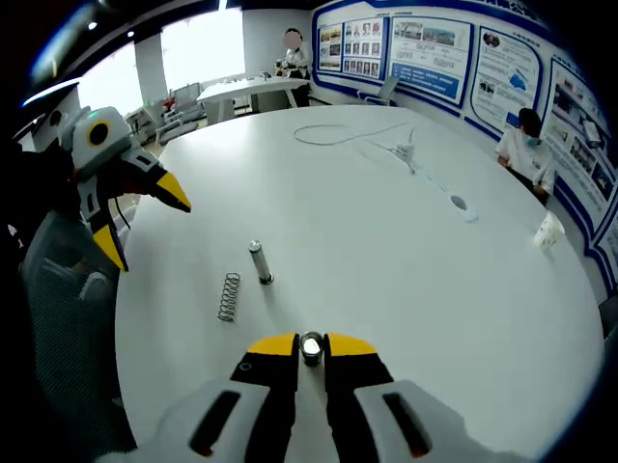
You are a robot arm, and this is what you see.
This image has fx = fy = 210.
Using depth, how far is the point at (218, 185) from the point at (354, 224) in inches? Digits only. 9.7
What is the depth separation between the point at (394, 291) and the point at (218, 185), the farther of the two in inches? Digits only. 5.0
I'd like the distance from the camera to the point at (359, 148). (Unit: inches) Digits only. 17.1
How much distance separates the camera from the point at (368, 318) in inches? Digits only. 7.3
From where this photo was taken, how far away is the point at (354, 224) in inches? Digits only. 10.6
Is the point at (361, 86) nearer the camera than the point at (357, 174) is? No
